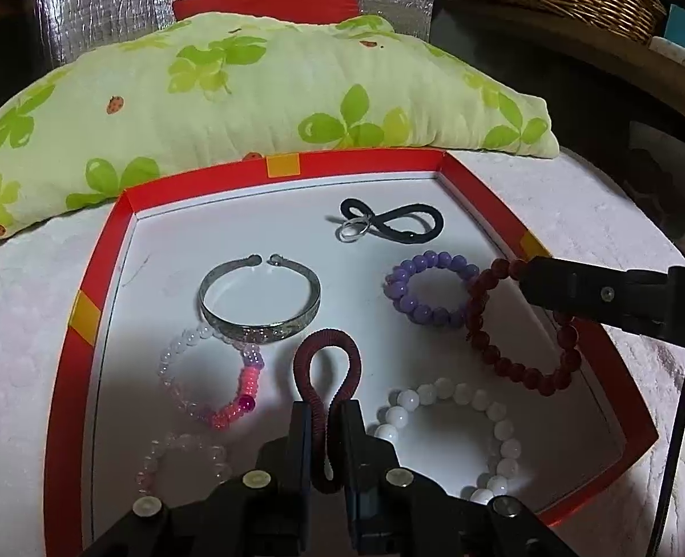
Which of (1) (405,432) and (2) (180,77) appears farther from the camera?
(2) (180,77)

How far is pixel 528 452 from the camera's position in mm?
129

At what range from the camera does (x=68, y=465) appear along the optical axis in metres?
0.096

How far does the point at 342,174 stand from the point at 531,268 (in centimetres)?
18.7

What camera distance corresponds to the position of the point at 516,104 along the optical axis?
36.8 cm

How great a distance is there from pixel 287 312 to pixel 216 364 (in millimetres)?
46

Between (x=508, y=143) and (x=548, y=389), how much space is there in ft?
1.166

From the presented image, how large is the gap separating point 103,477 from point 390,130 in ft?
1.177

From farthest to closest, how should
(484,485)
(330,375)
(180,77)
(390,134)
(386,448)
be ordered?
1. (390,134)
2. (180,77)
3. (330,375)
4. (484,485)
5. (386,448)

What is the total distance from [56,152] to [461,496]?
1.280ft

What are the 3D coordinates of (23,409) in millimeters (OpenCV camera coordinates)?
(-176, 66, 123)

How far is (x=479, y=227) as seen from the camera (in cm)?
24.9

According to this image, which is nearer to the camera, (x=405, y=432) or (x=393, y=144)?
(x=405, y=432)

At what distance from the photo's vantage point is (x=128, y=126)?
24.8 cm

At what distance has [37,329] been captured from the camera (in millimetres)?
162

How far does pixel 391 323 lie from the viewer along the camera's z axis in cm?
17.7

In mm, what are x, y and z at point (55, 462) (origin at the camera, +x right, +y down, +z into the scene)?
(-114, 69, 89)

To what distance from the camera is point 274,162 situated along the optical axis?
0.256m

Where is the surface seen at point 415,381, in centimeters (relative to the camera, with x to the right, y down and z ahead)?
(3.4, 4.6, 15.4)

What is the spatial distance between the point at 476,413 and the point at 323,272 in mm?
112

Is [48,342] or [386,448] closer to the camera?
[386,448]

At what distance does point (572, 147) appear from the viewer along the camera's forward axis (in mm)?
725

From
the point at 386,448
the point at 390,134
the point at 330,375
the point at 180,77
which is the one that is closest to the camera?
the point at 386,448
